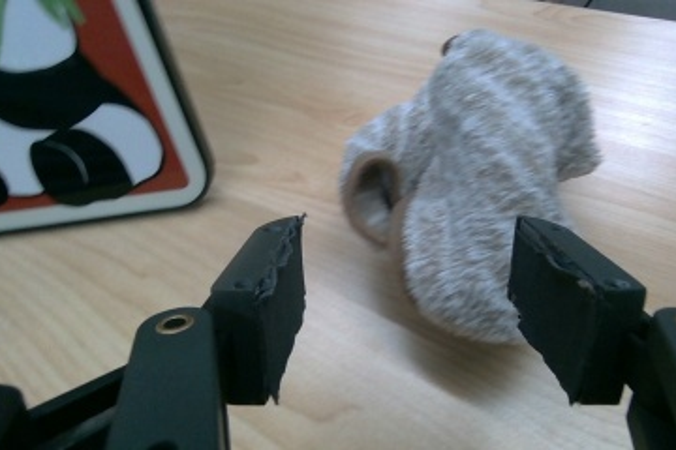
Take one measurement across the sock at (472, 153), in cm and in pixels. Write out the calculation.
Actual span ~ 10.5 cm
Edges: (411, 295), (521, 42)
Span in pixels = sqrt((521 - 411)**2 + (295 - 42)**2) = 276 px
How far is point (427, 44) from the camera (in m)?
0.317
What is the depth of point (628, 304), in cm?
6.8
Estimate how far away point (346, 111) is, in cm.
28.1
